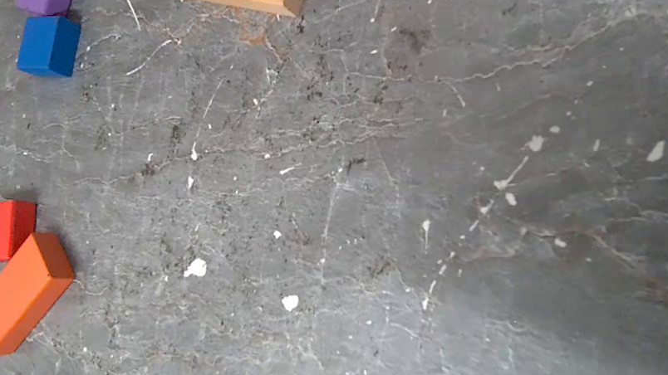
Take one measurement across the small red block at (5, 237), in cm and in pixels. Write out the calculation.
Actual span ~ 3.2 cm
Edges: (4, 262), (9, 200)
Span in the image = sqrt((9 - 4)**2 + (262 - 200)**2) = 62 px
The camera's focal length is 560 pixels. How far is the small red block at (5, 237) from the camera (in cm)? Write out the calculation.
Distance = focal length * actual span / span in the image = 560 * 3.2 / 62 = 28.9 cm
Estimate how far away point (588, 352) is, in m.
0.180
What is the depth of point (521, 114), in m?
0.202
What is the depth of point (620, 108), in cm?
18.7
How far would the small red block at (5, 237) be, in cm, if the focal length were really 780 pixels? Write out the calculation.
Distance = focal length * actual span / span in the image = 780 * 3.2 / 62 = 40.3 cm
